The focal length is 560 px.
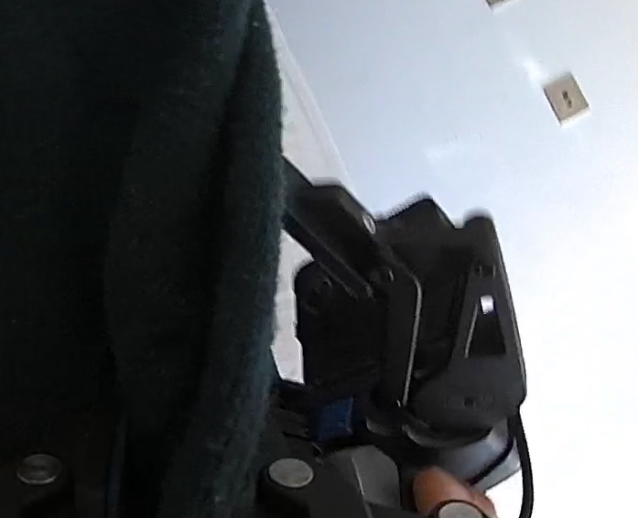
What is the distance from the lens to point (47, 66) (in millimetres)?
96

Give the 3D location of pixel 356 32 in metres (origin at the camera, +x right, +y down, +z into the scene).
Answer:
(0.117, -0.564, 1.350)

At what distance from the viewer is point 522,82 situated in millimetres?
1222

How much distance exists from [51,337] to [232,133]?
5.2 centimetres

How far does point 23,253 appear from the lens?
96 millimetres

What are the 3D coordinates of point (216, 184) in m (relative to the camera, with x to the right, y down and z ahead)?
(-0.017, -0.012, 0.090)

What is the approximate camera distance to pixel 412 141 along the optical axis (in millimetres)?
1332

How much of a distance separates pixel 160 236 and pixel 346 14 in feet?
4.629

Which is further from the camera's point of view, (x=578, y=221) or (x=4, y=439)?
(x=578, y=221)

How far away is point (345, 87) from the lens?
4.511 feet

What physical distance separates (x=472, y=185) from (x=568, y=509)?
0.858 m

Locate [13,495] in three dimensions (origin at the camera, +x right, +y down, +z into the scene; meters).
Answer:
(-0.042, 0.036, 0.068)

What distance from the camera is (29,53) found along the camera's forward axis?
0.310 feet

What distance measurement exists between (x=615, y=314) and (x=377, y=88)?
79.4 cm

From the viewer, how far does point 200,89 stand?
3.51 inches

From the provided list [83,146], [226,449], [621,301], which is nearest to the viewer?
[226,449]

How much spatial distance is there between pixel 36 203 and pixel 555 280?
1292mm

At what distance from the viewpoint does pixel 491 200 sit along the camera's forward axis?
1.276 m

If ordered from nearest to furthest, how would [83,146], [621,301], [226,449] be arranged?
[226,449] < [83,146] < [621,301]

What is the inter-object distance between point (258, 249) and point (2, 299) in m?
0.052

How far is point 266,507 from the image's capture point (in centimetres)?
8.1

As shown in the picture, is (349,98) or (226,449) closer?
(226,449)
